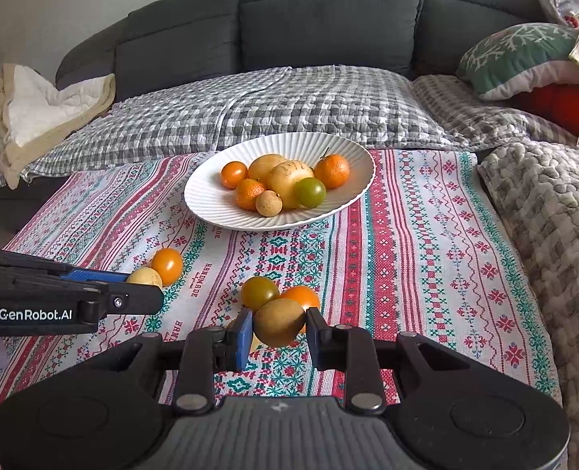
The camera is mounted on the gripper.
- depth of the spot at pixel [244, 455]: 4 cm
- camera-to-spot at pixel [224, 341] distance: 10 cm
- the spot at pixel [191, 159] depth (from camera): 45 cm
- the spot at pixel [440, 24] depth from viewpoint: 63 cm
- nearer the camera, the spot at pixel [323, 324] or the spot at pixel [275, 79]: the spot at pixel [323, 324]
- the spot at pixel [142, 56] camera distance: 93 cm
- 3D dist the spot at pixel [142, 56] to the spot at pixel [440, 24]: 108 cm
